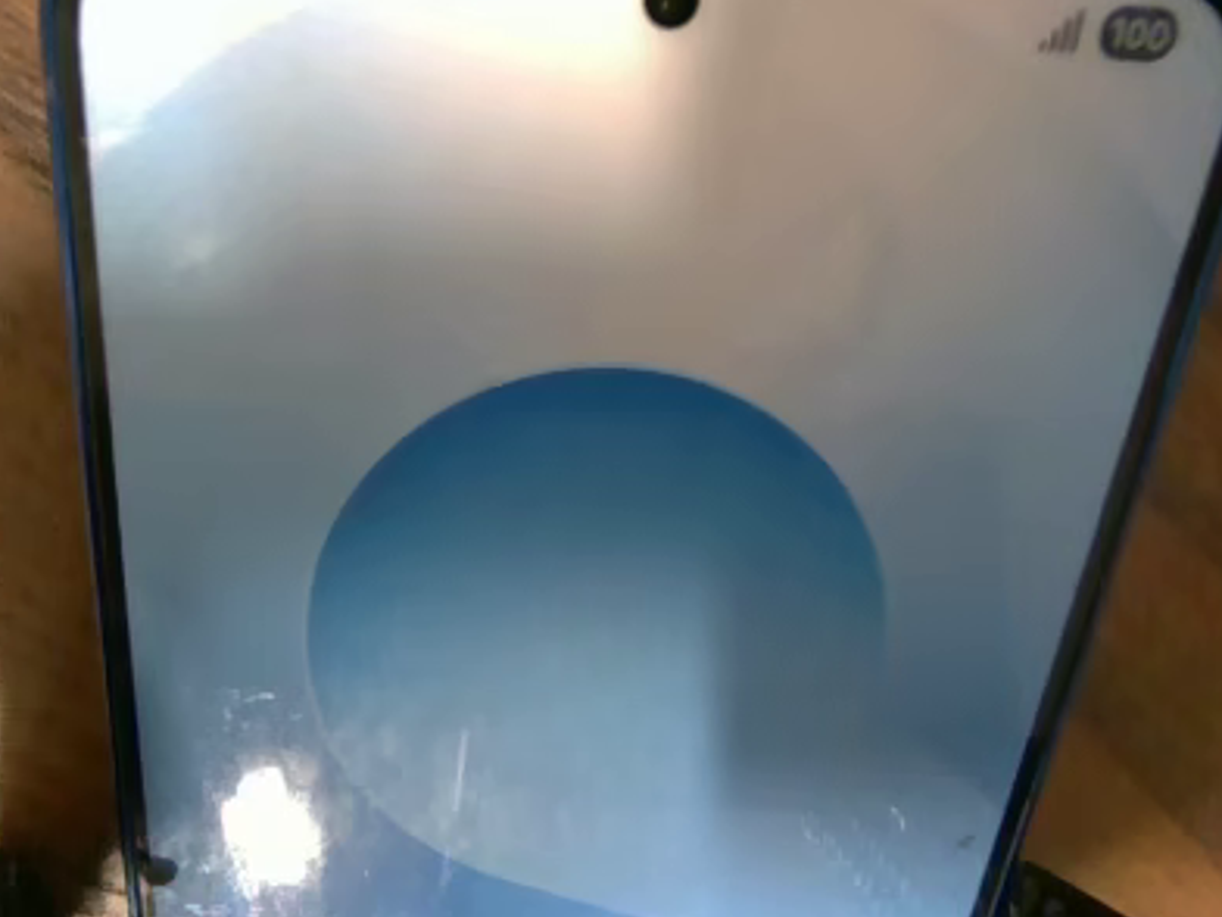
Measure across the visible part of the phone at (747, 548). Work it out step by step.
True size ≈ 7.7 cm
Opposite edges: (98, 548), (1111, 548)
Apparent size = 1111 - 98 = 1013 px
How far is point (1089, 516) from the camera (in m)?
0.076
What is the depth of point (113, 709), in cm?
8.2
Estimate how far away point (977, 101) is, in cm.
6.4
